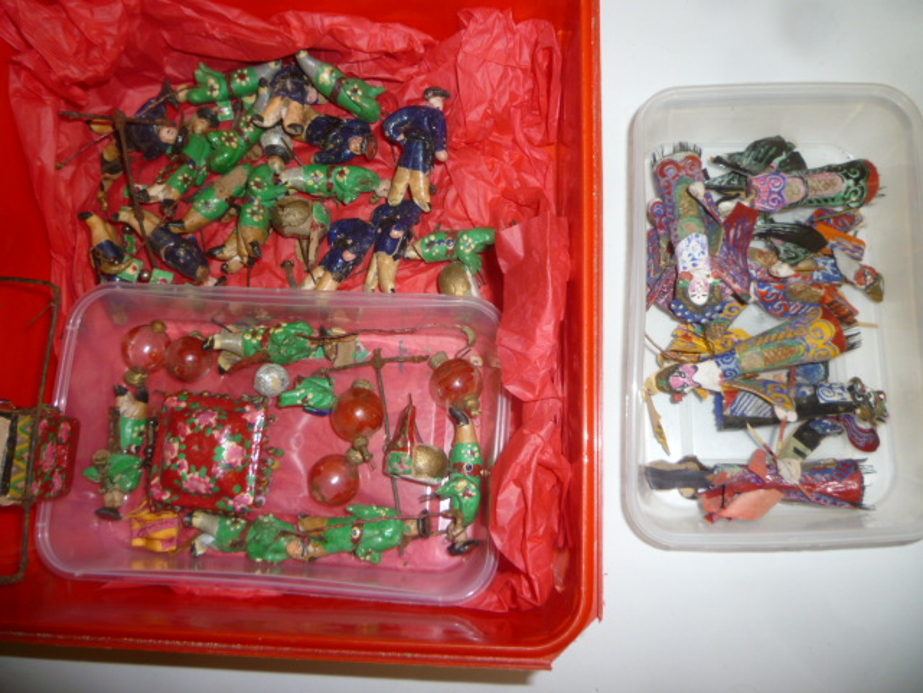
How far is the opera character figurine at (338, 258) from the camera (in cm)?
34.4
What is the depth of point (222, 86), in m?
0.346
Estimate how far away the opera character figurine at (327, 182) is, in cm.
34.5
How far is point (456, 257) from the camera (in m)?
0.330
